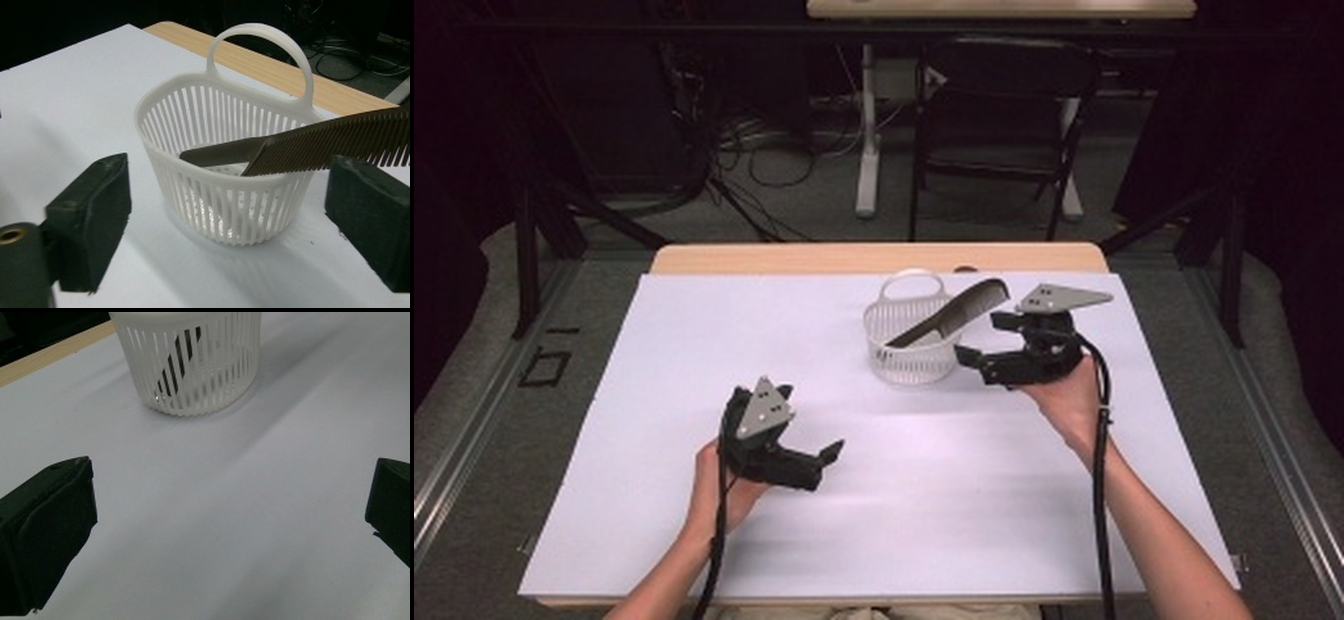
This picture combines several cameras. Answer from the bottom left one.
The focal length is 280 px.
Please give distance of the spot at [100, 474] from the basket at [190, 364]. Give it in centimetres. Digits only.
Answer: 10.6
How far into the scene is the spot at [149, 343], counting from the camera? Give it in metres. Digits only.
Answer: 0.194
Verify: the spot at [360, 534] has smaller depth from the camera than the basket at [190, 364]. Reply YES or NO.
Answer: YES
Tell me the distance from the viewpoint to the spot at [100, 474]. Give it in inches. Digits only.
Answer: 8.3
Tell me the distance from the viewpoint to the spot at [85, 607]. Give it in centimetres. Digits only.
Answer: 14.9
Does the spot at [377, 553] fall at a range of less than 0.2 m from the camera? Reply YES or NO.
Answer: YES
